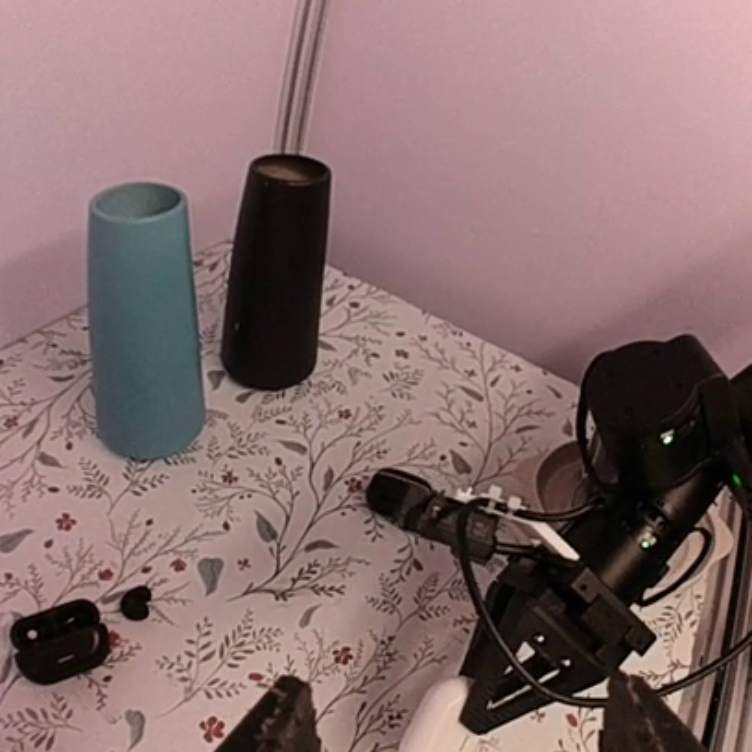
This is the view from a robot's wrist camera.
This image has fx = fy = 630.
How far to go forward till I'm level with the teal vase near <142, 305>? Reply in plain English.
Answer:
For the fingertips to be even with the teal vase near <142, 305>, the arm must advance 32.1 centimetres.
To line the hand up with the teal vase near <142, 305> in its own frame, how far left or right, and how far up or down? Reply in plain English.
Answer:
Aligning the claw with the teal vase near <142, 305> in the gripper's frame takes 22.1 centimetres to the left and 3.2 centimetres down.
